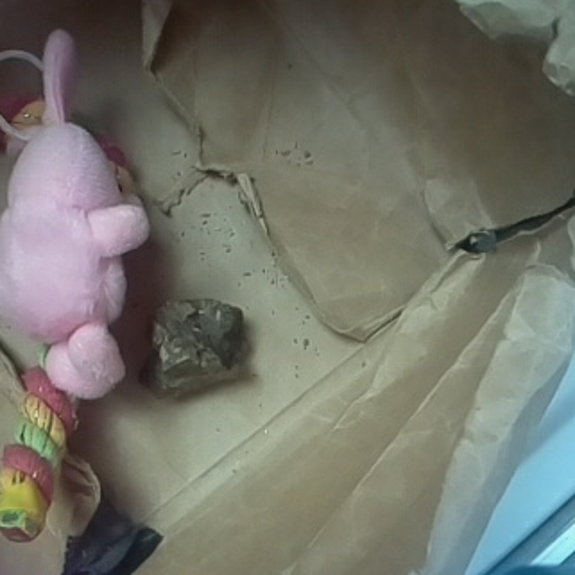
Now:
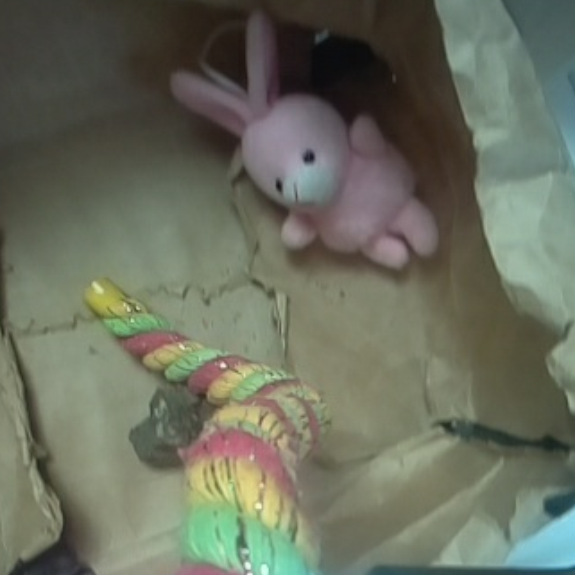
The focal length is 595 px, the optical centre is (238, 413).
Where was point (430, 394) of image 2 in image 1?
[438, 222]
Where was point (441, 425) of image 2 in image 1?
[461, 248]
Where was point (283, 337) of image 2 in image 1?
[261, 219]
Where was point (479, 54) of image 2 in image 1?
out of view
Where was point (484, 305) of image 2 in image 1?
[460, 95]
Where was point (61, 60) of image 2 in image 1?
out of view
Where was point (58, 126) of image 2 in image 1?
out of view
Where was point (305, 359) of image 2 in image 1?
[292, 234]
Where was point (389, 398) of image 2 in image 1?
[396, 245]
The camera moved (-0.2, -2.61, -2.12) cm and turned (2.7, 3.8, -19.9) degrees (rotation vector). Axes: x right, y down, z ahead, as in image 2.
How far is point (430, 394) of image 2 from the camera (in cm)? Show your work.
Match in image 1: (438, 222)
Lens distortion: small
With the camera's turn undone = (438, 222) rotated by (-2.7, -3.8, 19.9) degrees = (440, 326)
Parallax in y = 326 - 394 = -68 px
Pixels from centre = 326 - 413 = -87 px
Depth = (focal length * move down - pixels from centre * move ahead) / parallax = (595 * (-2.61) - (-87) * (-2.12)) / (-68) = (-1552.95 - 184.44) / (-68) = -1737.39 / (-68) = 25.5 cm
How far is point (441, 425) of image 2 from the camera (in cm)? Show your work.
Match in image 1: (461, 248)
Lens distortion: small
With the camera's turn undone = (461, 248) rotated by (-2.7, -3.8, 19.9) degrees = (452, 357)
Parallax in y = 357 - 425 = -68 px
Pixels from centre = 357 - 413 = -56 px
Depth = (focal length * move down - pixels from centre * move ahead) / parallax = (595 * (-2.61) - (-56) * (-2.12)) / (-68) = (-1552.95 - 118.72) / (-68) = -1671.67 / (-68) = 24.6 cm
